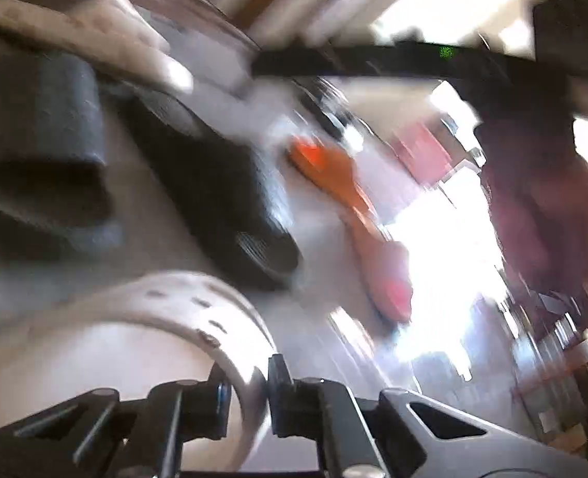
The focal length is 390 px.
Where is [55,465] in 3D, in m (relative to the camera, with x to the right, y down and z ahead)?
(-0.041, 0.039, 0.047)

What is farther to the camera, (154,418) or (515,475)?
(154,418)

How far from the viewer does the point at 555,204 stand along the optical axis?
149 millimetres

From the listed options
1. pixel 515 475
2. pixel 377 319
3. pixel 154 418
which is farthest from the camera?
pixel 377 319

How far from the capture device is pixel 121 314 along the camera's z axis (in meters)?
0.11

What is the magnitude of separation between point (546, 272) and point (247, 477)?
0.18 m

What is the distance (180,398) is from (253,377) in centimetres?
3.2

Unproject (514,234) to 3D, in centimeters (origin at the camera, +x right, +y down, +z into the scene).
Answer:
(11.2, -0.4, 16.9)

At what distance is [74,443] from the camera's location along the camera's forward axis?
5.6cm

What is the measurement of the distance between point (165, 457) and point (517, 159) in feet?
0.58

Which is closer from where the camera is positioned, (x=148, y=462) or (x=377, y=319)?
(x=148, y=462)

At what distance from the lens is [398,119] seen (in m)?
2.31

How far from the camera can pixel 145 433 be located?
0.211ft

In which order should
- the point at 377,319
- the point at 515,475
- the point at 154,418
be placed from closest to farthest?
1. the point at 515,475
2. the point at 154,418
3. the point at 377,319

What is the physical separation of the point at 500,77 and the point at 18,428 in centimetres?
20.9

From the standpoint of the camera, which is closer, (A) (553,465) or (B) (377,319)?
(A) (553,465)

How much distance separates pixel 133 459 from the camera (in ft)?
0.18

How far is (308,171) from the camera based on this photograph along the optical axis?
64.6cm

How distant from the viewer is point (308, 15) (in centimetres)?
61.7

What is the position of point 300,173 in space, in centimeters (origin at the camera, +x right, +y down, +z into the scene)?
(1.2, -11.2, 64.0)

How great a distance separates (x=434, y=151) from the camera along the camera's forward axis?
2339 mm

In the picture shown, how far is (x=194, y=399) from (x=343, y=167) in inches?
25.11

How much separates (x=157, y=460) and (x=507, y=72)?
7.39 inches
